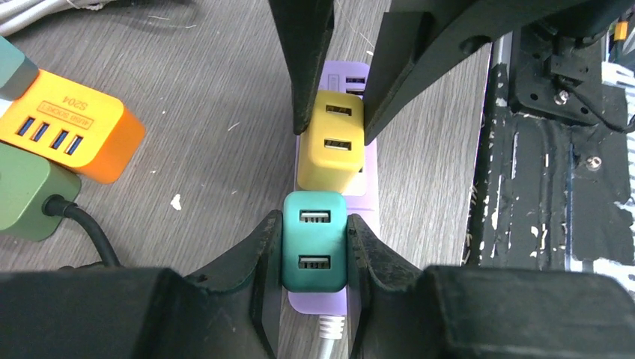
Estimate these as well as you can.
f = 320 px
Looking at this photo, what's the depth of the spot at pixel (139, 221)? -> Looks like 20.4 cm.
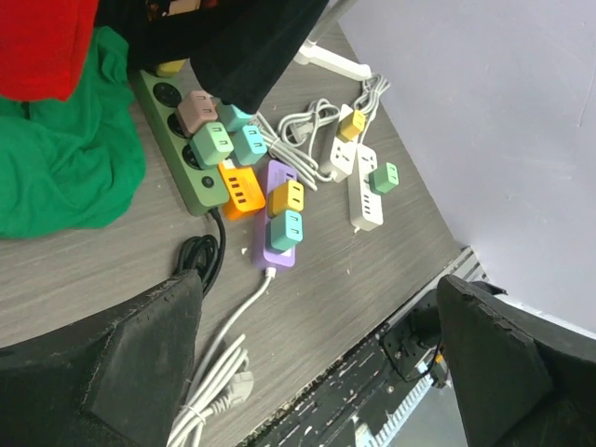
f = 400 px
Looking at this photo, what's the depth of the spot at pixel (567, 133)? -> Looks like 69.7 cm.
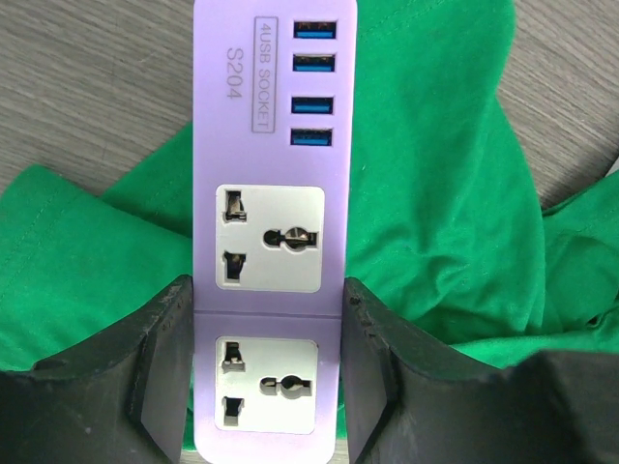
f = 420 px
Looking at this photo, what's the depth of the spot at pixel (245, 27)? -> Looks like 11.8 cm.
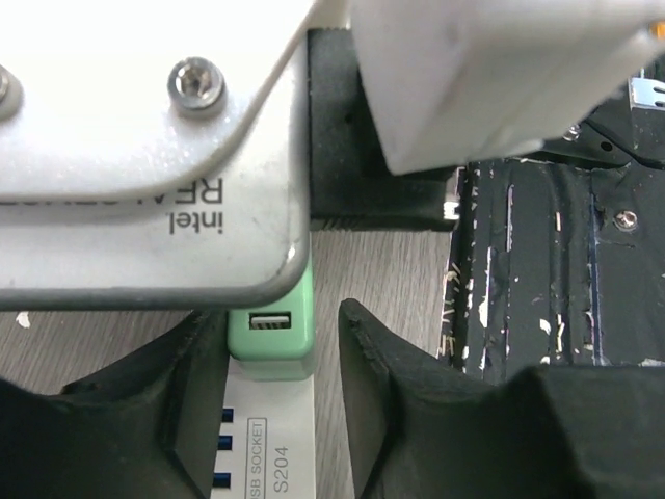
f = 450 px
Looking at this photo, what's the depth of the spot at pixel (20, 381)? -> Looks like 18.5 cm.
